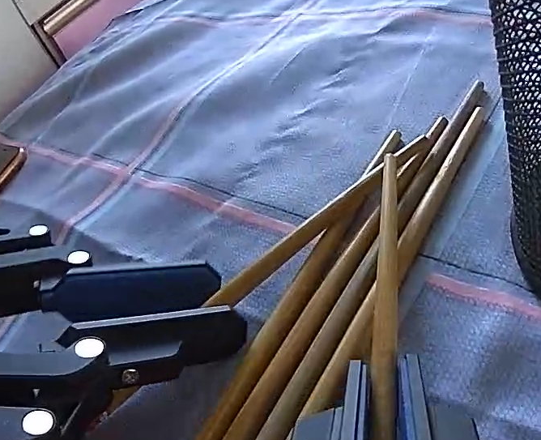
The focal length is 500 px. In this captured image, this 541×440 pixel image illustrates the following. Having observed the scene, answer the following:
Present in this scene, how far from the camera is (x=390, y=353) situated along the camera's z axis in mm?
121

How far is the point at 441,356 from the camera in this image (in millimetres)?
123

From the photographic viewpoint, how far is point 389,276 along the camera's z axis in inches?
5.35

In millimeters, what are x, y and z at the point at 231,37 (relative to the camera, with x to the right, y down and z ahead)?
(-31, -127, 333)

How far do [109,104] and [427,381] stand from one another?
296 mm

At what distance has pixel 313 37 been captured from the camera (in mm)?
276

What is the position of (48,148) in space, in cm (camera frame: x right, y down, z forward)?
(-16.7, -5.4, 34.4)

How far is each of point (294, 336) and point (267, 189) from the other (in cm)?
7.5

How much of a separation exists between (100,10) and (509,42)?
0.721 meters

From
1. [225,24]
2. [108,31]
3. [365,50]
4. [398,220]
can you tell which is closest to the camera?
[398,220]

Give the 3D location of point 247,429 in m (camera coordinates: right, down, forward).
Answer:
(-0.008, 0.057, 0.129)

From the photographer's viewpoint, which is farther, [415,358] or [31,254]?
[31,254]

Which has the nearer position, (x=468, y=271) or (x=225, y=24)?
(x=468, y=271)

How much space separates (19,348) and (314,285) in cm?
14.8

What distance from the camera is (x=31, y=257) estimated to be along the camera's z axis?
15.2cm

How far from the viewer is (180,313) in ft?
0.466

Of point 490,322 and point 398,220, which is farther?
point 398,220

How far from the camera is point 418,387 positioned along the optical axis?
3.88 inches

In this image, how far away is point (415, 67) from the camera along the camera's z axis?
217 millimetres

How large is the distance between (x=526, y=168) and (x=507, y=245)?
0.135 ft

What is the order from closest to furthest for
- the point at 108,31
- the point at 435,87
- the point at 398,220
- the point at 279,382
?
the point at 279,382, the point at 398,220, the point at 435,87, the point at 108,31

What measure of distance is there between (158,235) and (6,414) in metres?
0.123

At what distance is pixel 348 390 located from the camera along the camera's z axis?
0.103m
